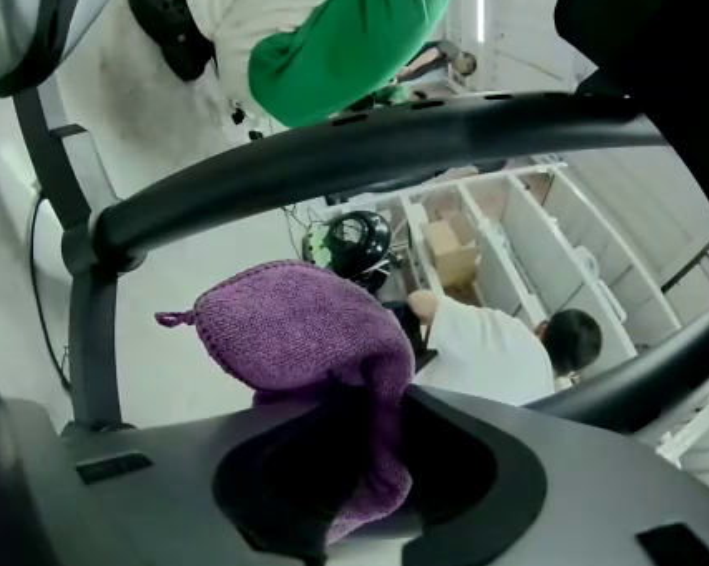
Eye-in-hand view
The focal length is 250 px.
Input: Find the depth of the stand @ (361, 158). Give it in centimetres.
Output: about 13.9 centimetres
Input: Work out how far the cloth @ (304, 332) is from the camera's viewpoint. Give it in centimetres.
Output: about 9.5 centimetres
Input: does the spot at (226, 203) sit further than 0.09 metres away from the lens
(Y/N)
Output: Y
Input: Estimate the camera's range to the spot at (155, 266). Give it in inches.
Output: about 14.8 inches
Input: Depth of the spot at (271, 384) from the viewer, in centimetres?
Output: about 9.4 centimetres
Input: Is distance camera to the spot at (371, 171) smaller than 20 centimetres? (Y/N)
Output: Y
